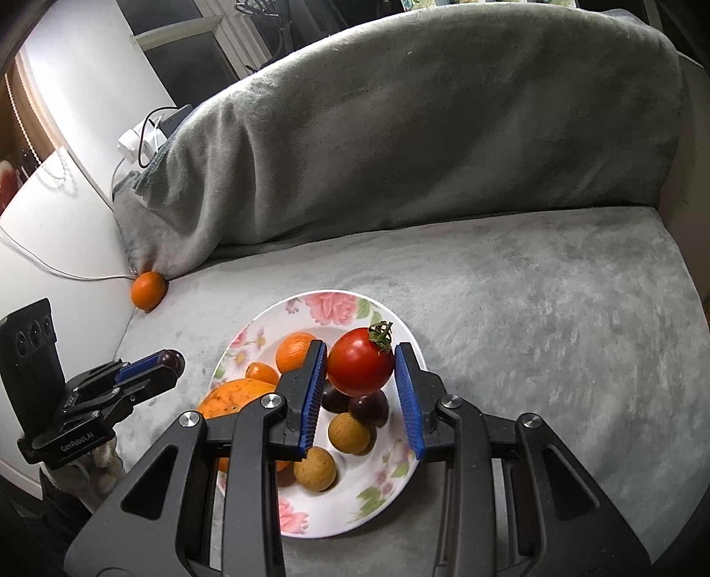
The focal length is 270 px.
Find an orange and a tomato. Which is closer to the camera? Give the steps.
Orange: pixel (292, 351), depth ≈ 18.1 cm
Tomato: pixel (360, 359), depth ≈ 11.3 cm
Comparison: 11.3 < 18.1
Closer to the camera: tomato
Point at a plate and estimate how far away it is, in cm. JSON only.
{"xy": [368, 484], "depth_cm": 12.0}
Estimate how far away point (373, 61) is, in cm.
15.4
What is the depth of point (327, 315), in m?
0.207
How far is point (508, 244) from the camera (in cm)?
20.6
